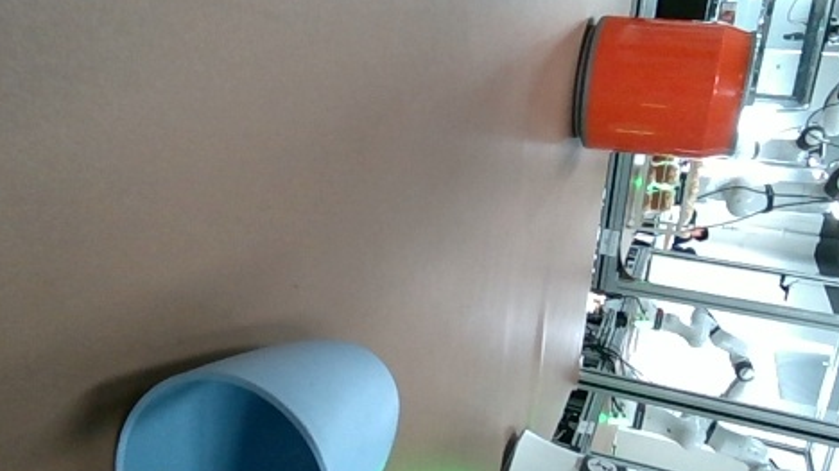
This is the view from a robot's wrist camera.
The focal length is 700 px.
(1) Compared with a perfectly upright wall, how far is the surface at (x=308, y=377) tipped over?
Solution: ~20 deg
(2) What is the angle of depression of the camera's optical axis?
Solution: ~20 deg
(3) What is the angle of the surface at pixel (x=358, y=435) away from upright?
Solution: ~62 deg
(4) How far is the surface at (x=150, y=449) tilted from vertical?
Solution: ~88 deg
